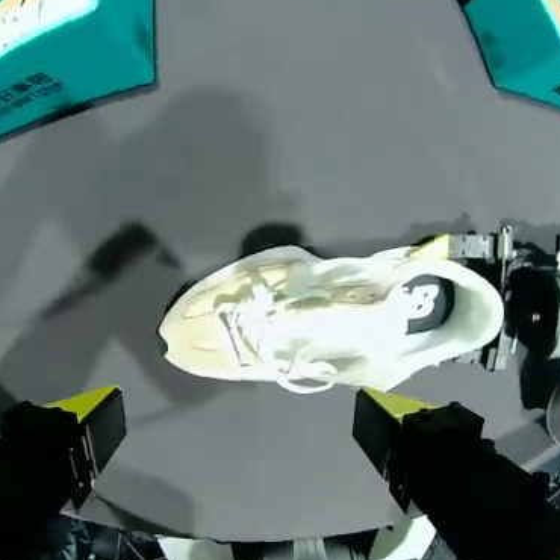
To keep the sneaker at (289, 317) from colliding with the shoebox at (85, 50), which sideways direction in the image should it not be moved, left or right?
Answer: left
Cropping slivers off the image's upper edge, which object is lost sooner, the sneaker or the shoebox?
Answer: the shoebox
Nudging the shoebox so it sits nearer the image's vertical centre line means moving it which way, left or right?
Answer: right
